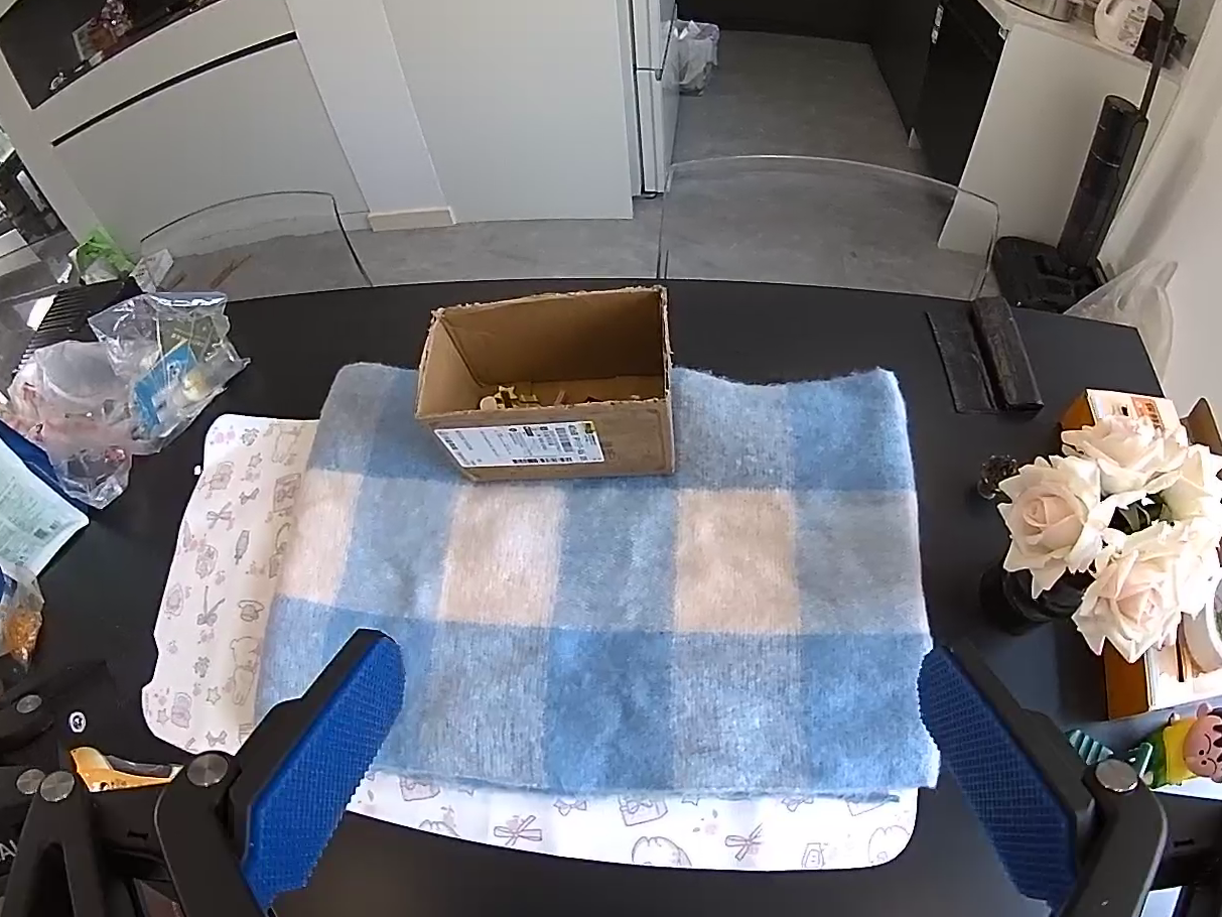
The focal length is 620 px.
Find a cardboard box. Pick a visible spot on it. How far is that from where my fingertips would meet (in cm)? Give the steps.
Where the fingertips would meet: pixel (664, 634), depth ~ 12.9 cm
Cardboard box: pixel (591, 351), depth ~ 55.3 cm
Ahead = object depth - fingertip depth = 55.3 - 12.9 = 42.4 cm
Right of the fingertips ~ -6.2 cm
Down from the fingertips ~ -13.8 cm
Distance = sqrt(ahead**2 + right**2 + down**2) = sqrt(42.4**2 + (-6.2)**2 + (-13.8)**2) = 45.0 cm
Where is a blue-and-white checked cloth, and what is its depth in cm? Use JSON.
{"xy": [708, 629], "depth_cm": 48.8}
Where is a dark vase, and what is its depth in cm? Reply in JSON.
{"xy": [1005, 593], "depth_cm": 47.6}
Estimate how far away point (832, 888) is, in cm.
40.3
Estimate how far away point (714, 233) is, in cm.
72.6
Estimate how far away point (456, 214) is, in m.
1.840
